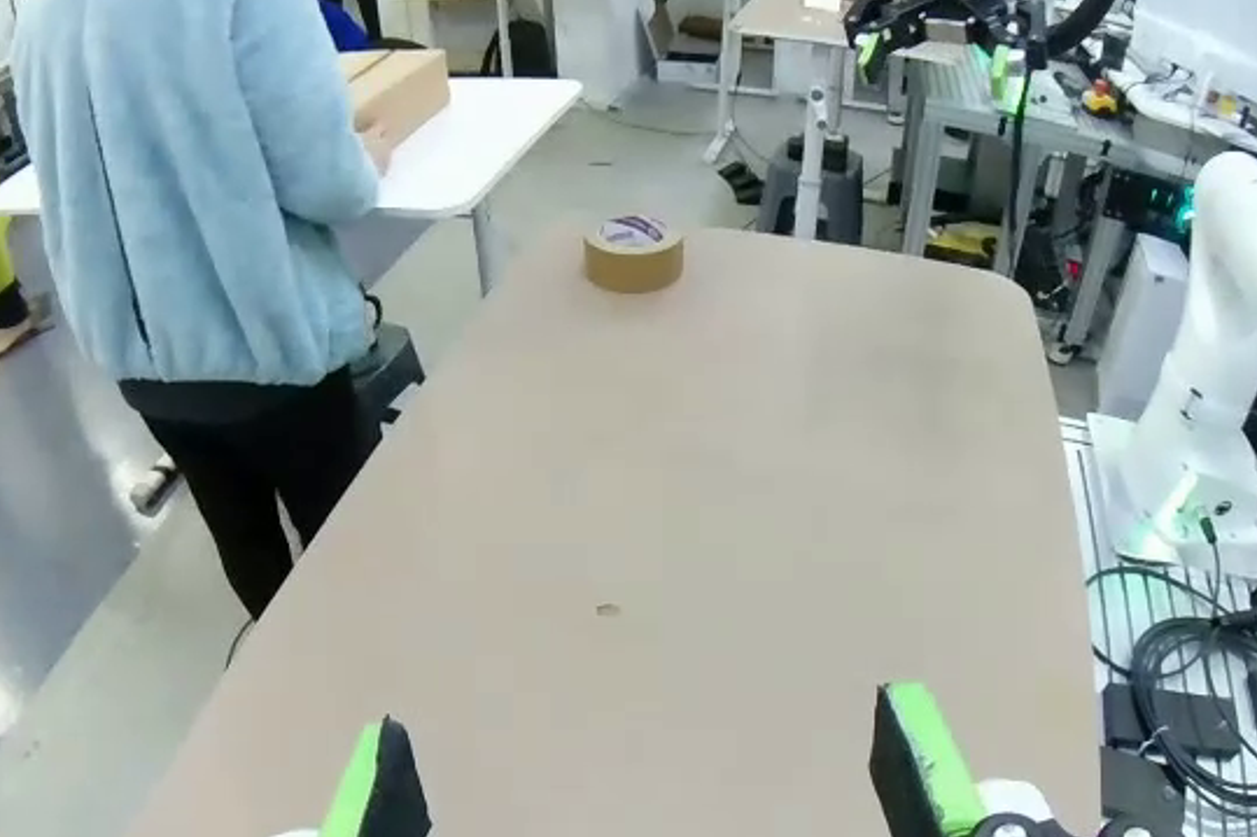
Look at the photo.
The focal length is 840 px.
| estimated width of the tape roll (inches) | 4.2 |
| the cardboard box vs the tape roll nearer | tape roll |
